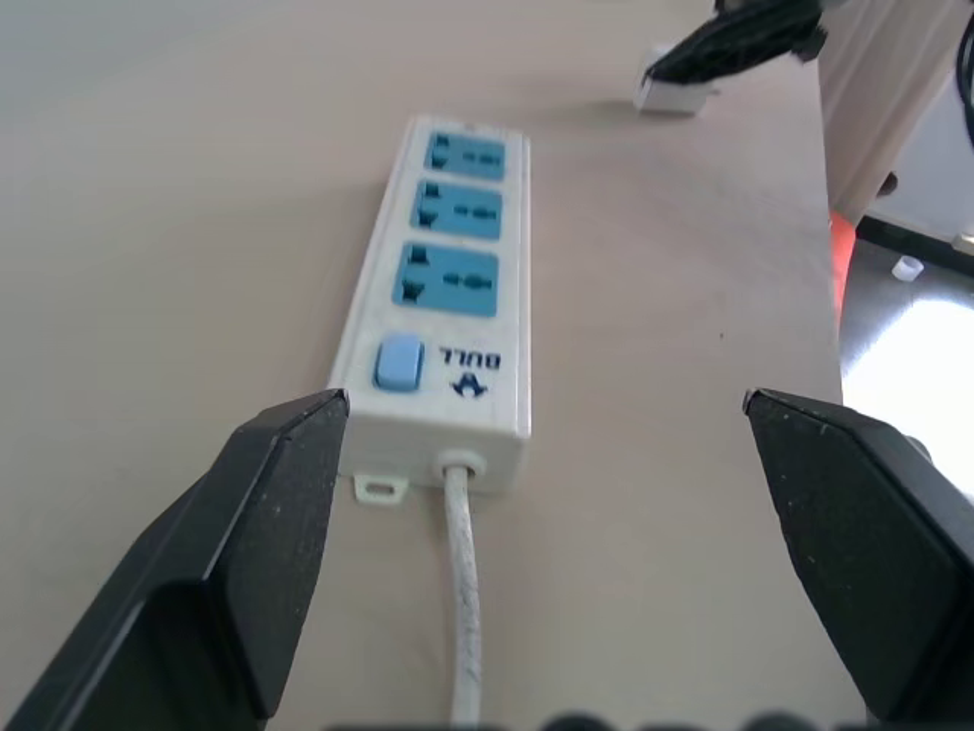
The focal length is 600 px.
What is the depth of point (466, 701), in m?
0.145
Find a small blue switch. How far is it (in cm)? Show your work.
Pixel: (396, 361)
Edge pixels: (377, 360), (422, 365)
Size in the image = √((422 - 377)² + (365 - 360)²) = 45 px
Physical size ≈ 1.2 cm
Depth = focal length × physical size / size in the image = 600 × 1.2 / 45 = 16.0 cm
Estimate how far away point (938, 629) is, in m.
0.061
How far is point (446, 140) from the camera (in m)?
0.249
